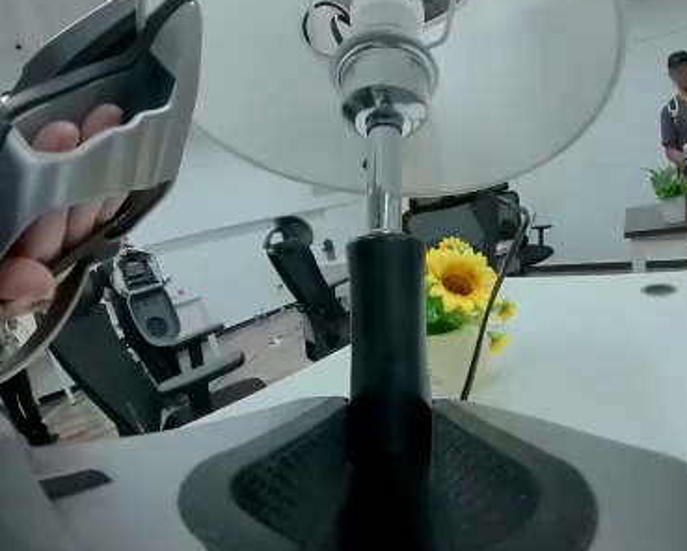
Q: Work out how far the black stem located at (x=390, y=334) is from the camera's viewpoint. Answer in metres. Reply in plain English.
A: It's about 0.09 m away.
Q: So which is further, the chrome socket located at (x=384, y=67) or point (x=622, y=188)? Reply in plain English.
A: point (x=622, y=188)
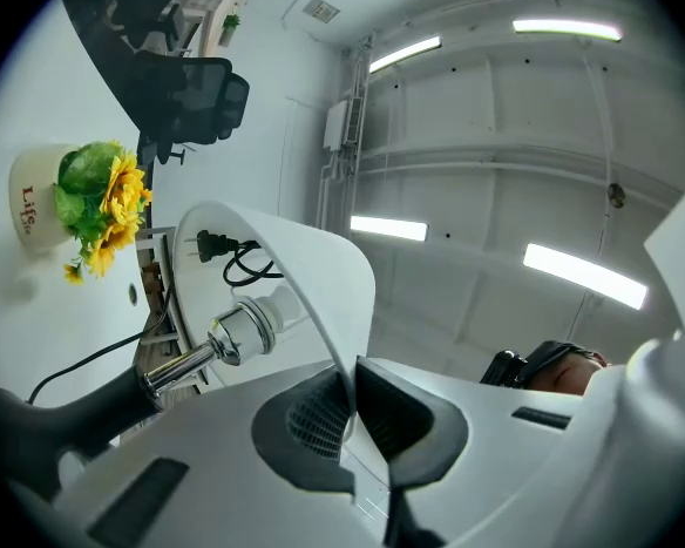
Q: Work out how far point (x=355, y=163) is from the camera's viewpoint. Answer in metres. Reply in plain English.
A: It's about 2.69 m away.
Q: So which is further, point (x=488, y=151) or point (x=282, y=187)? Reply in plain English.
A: point (x=282, y=187)
